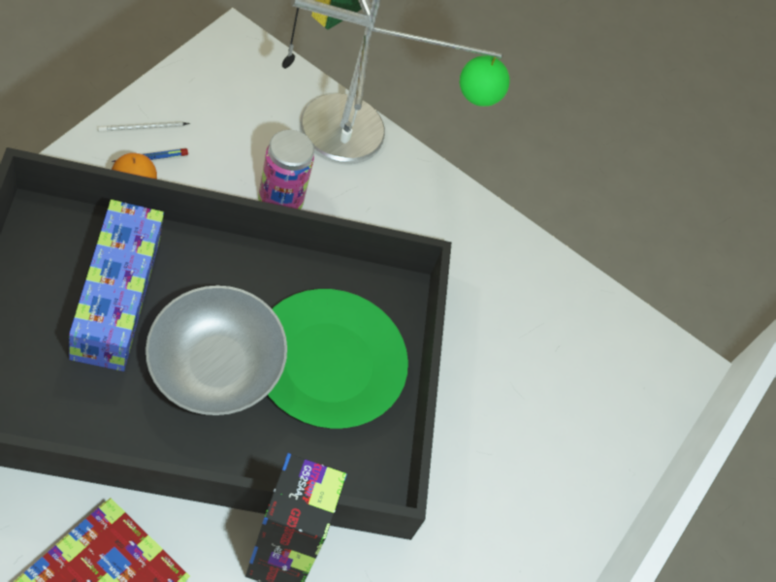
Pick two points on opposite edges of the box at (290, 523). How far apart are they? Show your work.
Real size ≈ 6.4 cm
Opposite edges: (266, 515), (326, 535)
Size in the image = sqrt((326 - 266)^2 + (535 - 515)^2) = 63 px
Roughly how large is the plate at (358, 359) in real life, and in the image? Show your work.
Real size ≈ 15.9 cm
Opposite edges: (286, 356), (407, 362)
Size in the image = sqrt((407 - 286)^2 + (362 - 356)^2) = 121 px
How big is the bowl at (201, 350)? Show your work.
Real size ≈ 17.2 cm
Opposite edges: (146, 350), (286, 350)
Size in the image = 286 - 146 = 140 px
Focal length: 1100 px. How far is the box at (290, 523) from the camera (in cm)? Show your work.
Depth = focal length * real size / size in the image = 1100 * 6.4 / 63 = 111.7 cm
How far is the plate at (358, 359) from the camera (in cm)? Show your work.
Depth = focal length * real size / size in the image = 1100 * 15.9 / 121 = 144.5 cm
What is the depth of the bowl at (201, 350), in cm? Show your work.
Depth = focal length * real size / size in the image = 1100 * 17.2 / 140 = 135.1 cm
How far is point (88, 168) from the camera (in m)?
1.438
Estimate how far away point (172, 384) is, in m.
1.359
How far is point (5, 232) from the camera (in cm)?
144.6
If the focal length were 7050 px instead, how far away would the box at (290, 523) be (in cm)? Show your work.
Depth = focal length * real size / size in the image = 7050 * 6.4 / 63 = 716.2 cm
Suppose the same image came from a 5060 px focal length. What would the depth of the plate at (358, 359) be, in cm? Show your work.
Depth = focal length * real size / size in the image = 5060 * 15.9 / 121 = 664.9 cm
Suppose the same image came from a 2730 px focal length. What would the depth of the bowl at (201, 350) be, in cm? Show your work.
Depth = focal length * real size / size in the image = 2730 * 17.2 / 140 = 335.4 cm
